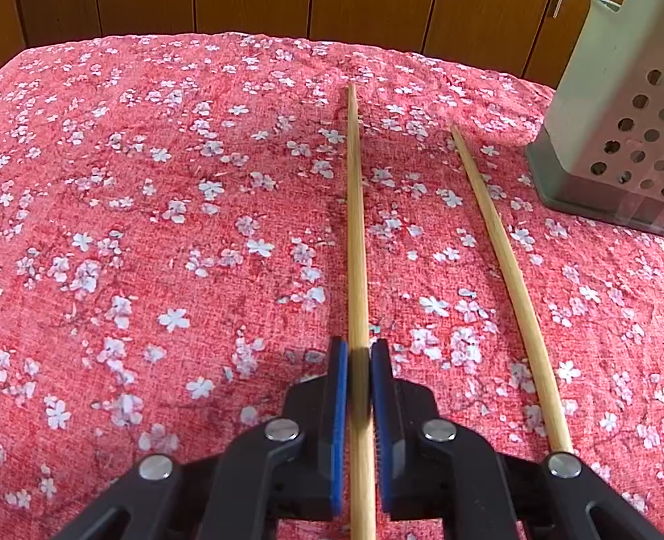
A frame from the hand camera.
Question: pixel (393, 503) or the red floral tablecloth located at (95, 220) nearer to camera
Answer: pixel (393, 503)

Question: Check which of pixel (372, 466) and pixel (653, 160) is farther from the camera.
Answer: pixel (653, 160)

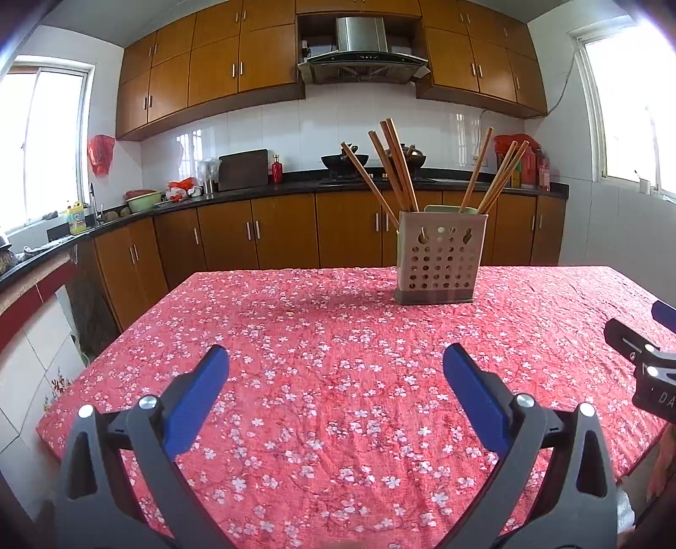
Question: the beige perforated utensil holder located at (440, 258) or the red floral cloth located at (338, 401) nearer to camera
Answer: the red floral cloth

Question: Check which of the black counter located at (296, 188) and pixel (221, 393) is farther from the camera.
Answer: the black counter located at (296, 188)

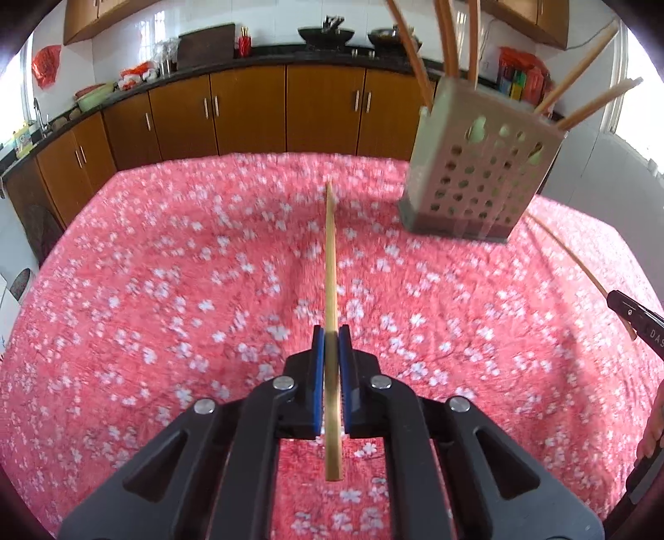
Question: Check which of pixel (417, 99) and the grey perforated utensil holder located at (477, 179) is farther from the camera.
Answer: pixel (417, 99)

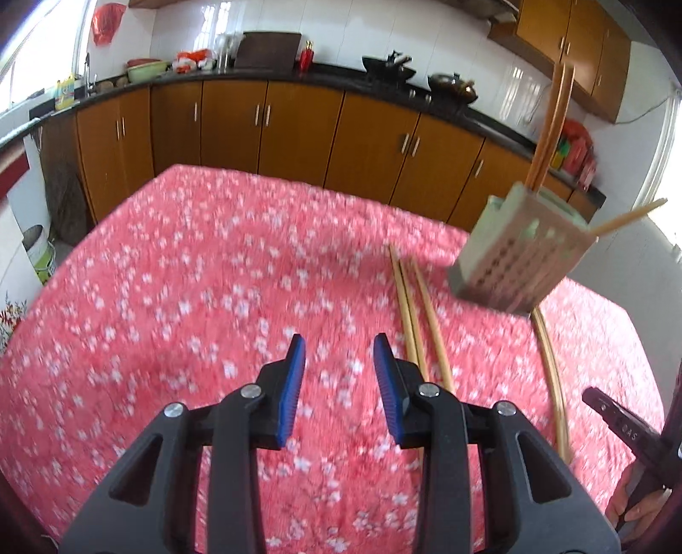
Question: Check which of pixel (219, 314) and pixel (272, 105) is farther from the camera.
Answer: pixel (272, 105)

